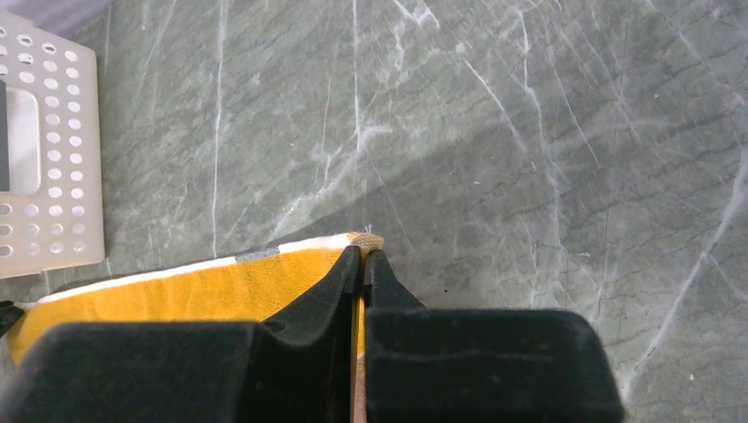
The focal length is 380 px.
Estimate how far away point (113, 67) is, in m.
0.334
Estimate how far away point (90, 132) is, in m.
0.328
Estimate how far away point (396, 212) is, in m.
0.211
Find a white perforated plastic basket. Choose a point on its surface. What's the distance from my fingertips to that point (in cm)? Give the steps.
Where the fingertips would meet: pixel (366, 257), depth ~ 14.9 cm
White perforated plastic basket: pixel (50, 204), depth ~ 29.5 cm
Ahead = object depth - fingertip depth = 29.5 - 14.9 = 14.6 cm
Right of the fingertips ~ -25.2 cm
Down from the fingertips ~ -2.2 cm
Straight-line distance = sqrt(ahead**2 + right**2 + down**2) = sqrt(14.6**2 + (-25.2)**2 + (-2.2)**2) = 29.2 cm
